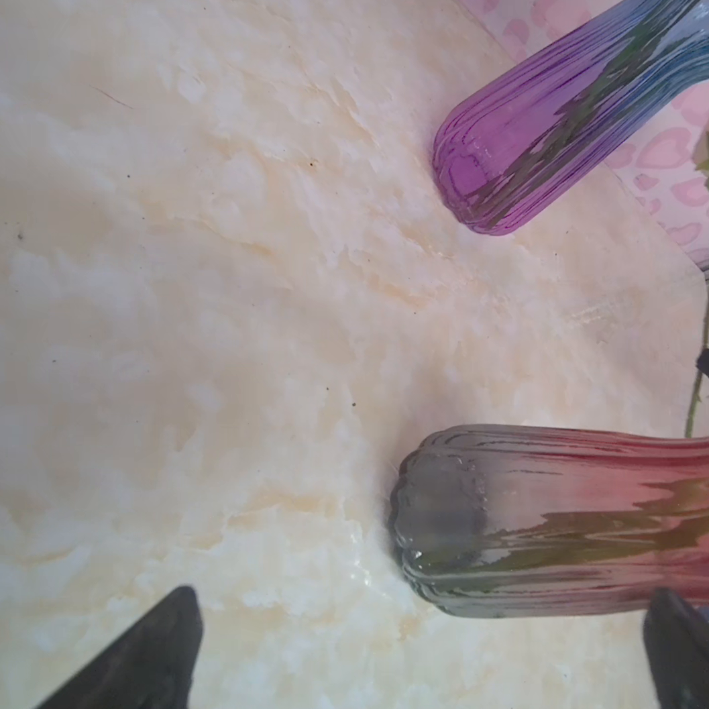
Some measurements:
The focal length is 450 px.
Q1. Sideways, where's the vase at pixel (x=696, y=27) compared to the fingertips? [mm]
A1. I need to move sideways to line up with the vase at pixel (x=696, y=27), and the move is 156 millimeters to the right.

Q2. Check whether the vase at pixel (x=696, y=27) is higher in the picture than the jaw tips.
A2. Yes.

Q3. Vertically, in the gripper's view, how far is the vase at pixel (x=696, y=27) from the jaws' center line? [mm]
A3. To bring the jaws onto the vase at pixel (x=696, y=27) vertically in the wrist view, the gripper should travel 127 millimeters up.

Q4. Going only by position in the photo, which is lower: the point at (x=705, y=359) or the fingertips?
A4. The fingertips are lower in the photo.

